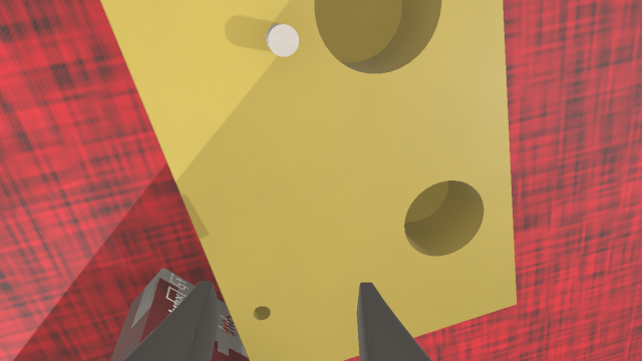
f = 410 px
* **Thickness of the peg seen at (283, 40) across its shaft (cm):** 1
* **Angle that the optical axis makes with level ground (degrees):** 66
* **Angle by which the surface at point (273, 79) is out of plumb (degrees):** 90
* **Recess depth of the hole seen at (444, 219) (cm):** 3
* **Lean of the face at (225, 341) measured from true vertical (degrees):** 0
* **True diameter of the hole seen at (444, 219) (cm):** 4
